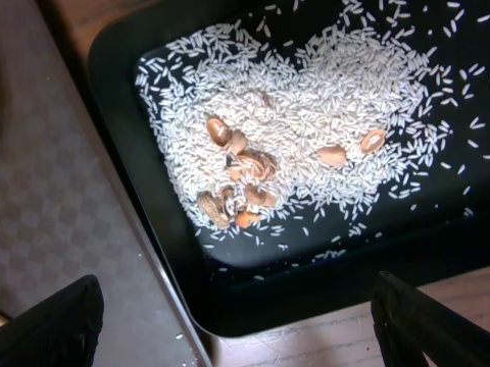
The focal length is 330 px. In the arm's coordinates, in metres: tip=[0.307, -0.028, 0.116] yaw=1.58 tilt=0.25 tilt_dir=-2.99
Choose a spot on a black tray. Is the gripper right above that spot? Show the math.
Black tray: at (436, 244)
Spot straight below the gripper: (238, 201)
Gap right in the picture ≈ 0.126 m
Gap up in the picture ≈ -0.025 m
Picture right, in the arm's axes = (cos(yaw), sin(yaw)) = (cos(1.58), sin(1.58)) = (-0.009, 1.000)
Picture up, in the arm's axes = (-sin(yaw), cos(yaw)) = (-1.000, -0.009)
Move = gap right * picture right + gap up * picture up = 0.126 * (-0.009, 1.000) + (-0.025) * (-1.000, -0.009) = (0.024, 0.126) m
Target = tip + move = (0.307, -0.028) + (0.024, 0.126) = (0.331, 0.098) m
Distance to move = sqrt(0.024^2 + 0.126^2) = 0.128 m
Lined up (within 0.02 m)? 0.128 >= 0.02, so no
